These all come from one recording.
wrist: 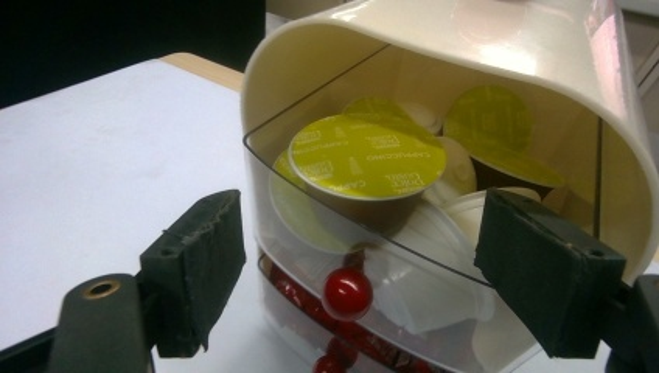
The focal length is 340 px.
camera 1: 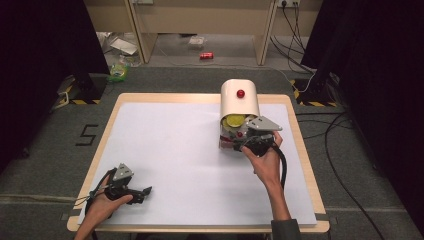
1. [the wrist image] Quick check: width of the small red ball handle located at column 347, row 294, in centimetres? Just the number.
1.6
